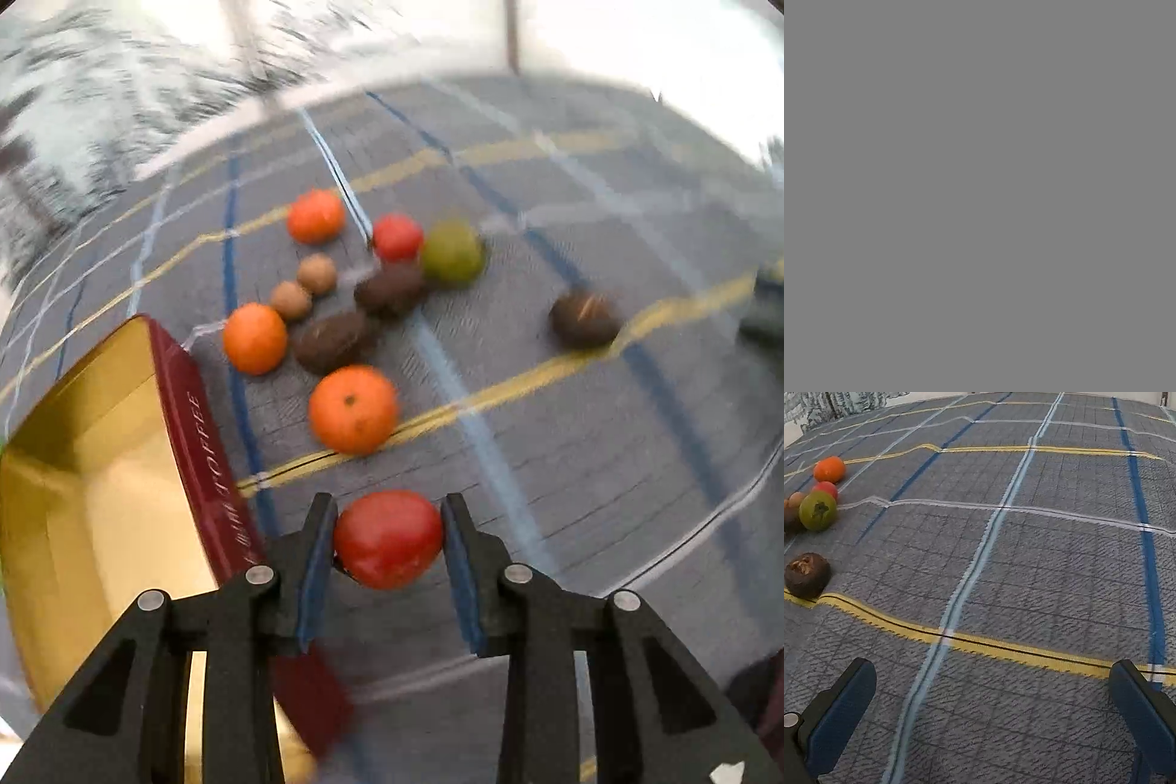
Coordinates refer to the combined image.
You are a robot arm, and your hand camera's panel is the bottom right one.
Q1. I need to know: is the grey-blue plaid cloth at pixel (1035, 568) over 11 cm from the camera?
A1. yes

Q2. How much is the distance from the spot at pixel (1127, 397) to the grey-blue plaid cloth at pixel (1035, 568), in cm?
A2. About 62.1 cm apart.

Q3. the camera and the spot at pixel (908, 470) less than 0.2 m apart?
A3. no

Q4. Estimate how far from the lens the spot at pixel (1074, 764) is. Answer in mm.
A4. Its depth is about 89 mm.

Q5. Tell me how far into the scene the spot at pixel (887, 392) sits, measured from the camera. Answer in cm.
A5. About 63.9 cm.

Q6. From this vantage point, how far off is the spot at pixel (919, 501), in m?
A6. Somewhere near 0.222 m.

